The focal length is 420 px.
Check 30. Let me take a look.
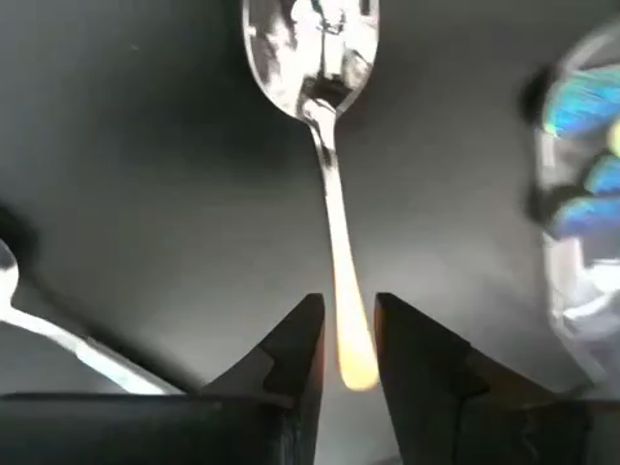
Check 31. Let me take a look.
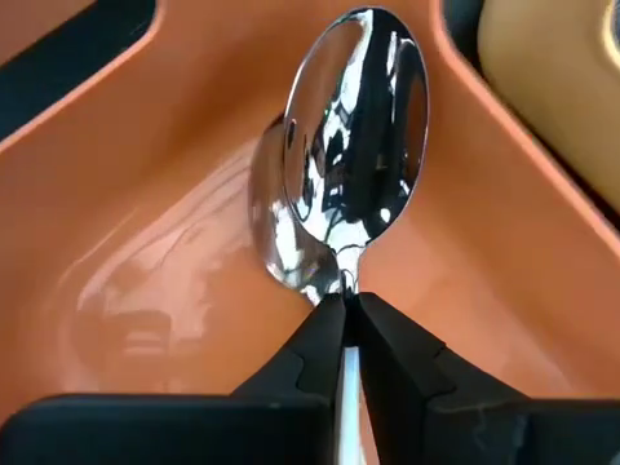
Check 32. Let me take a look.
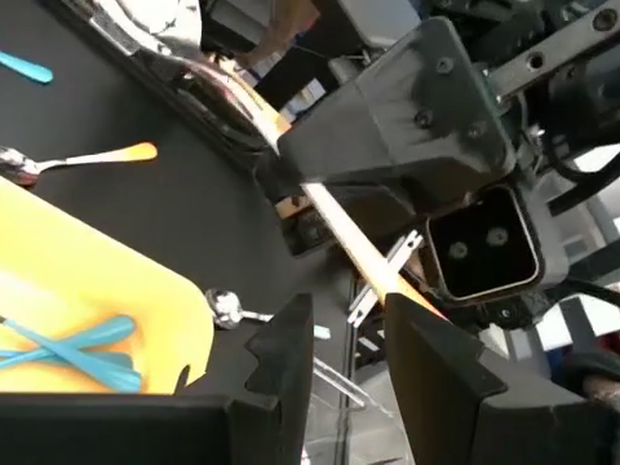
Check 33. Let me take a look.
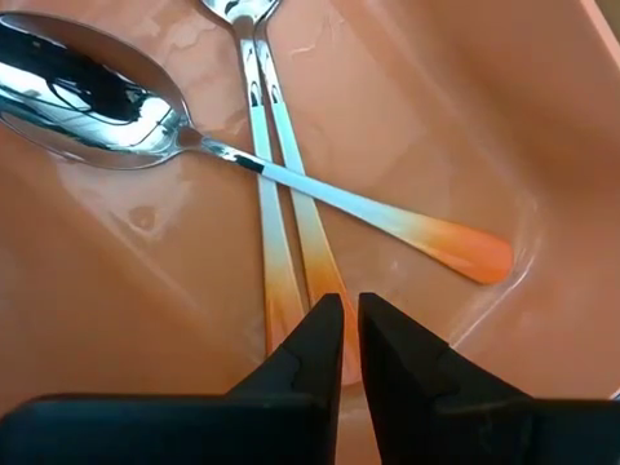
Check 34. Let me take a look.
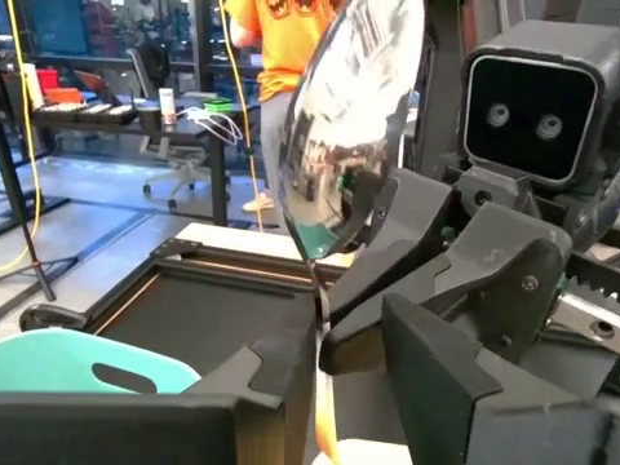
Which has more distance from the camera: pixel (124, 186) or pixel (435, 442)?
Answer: Pixel (124, 186)
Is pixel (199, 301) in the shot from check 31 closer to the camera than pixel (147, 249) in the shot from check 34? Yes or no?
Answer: Yes
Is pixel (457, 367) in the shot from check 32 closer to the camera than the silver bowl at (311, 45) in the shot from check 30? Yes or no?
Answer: Yes
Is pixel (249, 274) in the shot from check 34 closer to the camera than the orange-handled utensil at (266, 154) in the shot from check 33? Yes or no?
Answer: No
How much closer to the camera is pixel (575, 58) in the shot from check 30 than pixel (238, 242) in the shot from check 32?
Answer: 333mm
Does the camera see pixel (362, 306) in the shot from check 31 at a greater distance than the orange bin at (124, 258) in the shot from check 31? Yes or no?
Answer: No
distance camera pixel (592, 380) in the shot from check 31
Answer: About 129mm
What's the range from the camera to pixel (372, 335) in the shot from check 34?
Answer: About 117mm
